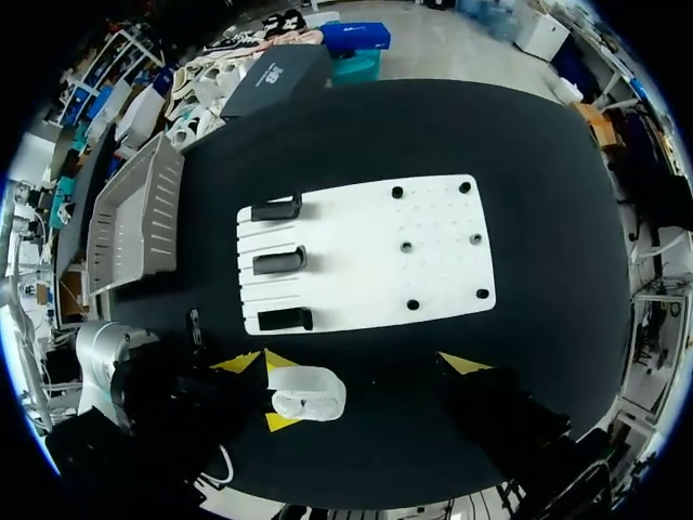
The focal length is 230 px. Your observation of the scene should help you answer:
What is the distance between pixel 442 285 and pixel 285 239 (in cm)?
18.2

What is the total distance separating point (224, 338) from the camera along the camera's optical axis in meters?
0.27

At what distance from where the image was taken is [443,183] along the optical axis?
0.23 meters

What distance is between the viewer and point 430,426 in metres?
0.23

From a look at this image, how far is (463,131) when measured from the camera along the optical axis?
0.783ft

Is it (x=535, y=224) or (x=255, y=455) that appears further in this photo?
(x=255, y=455)

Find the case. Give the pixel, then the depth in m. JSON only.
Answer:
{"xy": [309, 393], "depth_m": 0.123}

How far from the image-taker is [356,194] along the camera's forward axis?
0.24 m

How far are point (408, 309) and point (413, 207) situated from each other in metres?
0.11

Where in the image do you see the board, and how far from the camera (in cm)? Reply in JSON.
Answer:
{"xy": [433, 244], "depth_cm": 23.3}

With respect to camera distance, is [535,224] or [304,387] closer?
[304,387]

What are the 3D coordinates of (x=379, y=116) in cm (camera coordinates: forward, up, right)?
(25.5, 21.0, 3.8)

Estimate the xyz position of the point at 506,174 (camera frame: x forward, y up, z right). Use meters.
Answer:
(0.230, 0.128, 0.203)

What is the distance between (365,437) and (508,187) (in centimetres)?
37.3

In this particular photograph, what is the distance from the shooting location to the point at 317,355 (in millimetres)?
254

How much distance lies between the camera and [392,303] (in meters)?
0.24

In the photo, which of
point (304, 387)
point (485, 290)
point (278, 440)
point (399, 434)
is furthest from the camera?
point (278, 440)

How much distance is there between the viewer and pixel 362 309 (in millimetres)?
241

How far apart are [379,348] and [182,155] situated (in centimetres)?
45.8
